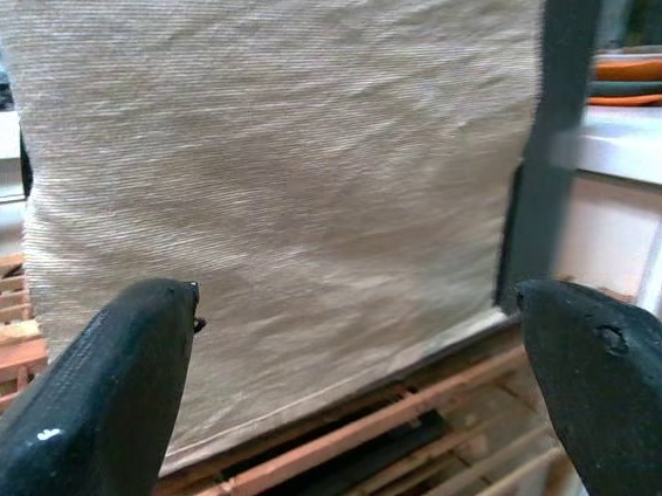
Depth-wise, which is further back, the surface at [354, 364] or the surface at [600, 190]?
The surface at [600, 190].
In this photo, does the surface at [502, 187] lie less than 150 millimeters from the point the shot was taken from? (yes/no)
No.
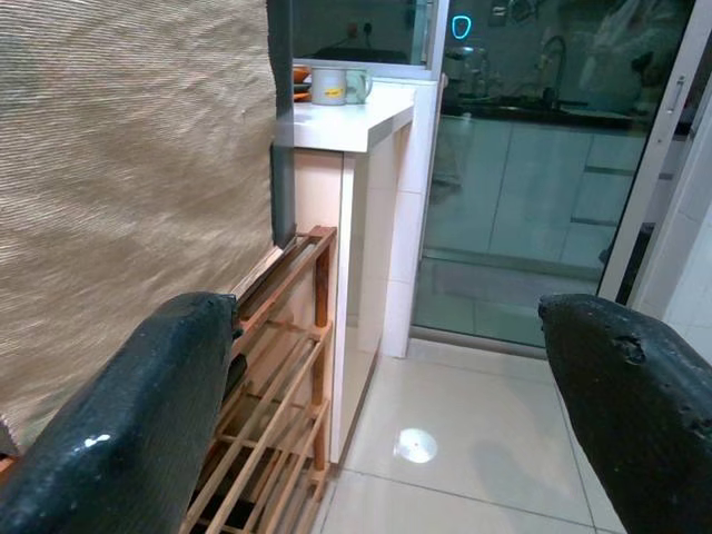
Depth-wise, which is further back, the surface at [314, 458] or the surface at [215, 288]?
The surface at [314, 458].
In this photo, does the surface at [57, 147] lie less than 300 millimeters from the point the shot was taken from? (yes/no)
Yes.
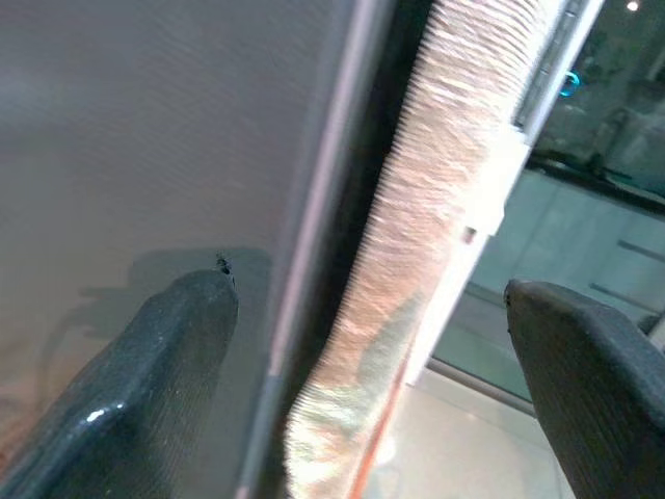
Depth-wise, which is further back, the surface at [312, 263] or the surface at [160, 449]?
The surface at [312, 263].
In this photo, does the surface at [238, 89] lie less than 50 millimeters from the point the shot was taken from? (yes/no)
No.
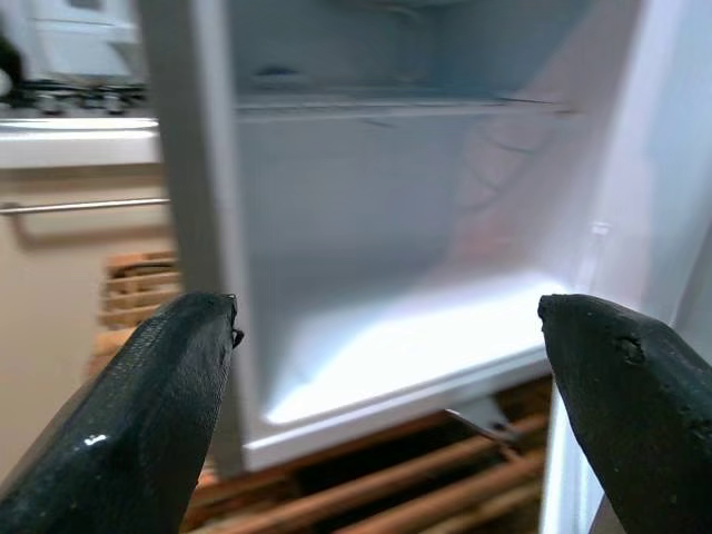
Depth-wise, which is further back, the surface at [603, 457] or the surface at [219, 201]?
The surface at [219, 201].
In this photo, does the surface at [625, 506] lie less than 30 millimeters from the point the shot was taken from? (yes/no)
No.
